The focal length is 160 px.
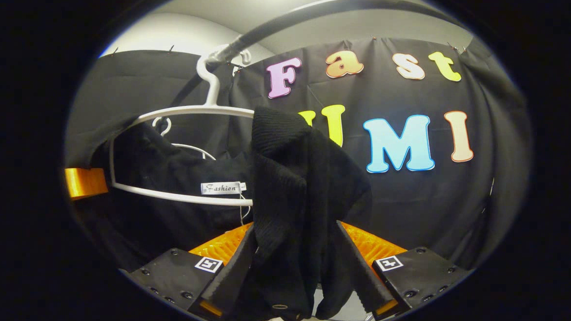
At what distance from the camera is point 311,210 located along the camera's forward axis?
0.123 m

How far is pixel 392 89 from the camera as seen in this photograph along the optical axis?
1.890ft

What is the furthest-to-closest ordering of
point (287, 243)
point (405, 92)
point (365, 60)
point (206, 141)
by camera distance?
point (206, 141)
point (365, 60)
point (405, 92)
point (287, 243)

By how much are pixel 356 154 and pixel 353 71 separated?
53.5 cm

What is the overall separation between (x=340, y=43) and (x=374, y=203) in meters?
1.125

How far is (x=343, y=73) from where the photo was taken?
28.09 inches

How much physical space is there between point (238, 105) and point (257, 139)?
107.6 centimetres

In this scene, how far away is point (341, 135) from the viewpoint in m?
0.733

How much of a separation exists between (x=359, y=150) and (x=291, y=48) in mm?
2796

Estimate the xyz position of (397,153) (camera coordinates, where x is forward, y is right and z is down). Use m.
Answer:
(0.585, 0.519, -0.034)

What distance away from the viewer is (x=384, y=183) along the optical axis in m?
0.619

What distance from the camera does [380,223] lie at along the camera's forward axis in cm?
61.4

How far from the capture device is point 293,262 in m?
0.111

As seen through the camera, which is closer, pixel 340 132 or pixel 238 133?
pixel 340 132

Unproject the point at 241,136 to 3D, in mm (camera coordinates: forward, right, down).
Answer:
(1004, -294, -182)

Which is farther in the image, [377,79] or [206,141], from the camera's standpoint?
[206,141]

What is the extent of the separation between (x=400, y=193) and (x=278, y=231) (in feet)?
2.382

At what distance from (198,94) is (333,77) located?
0.894 m

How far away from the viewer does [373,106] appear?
2.103 ft

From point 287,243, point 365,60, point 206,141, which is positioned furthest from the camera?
point 206,141

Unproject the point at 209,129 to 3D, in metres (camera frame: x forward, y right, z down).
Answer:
(0.975, -0.536, -0.245)

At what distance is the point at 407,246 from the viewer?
0.522 metres

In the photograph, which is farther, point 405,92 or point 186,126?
point 186,126
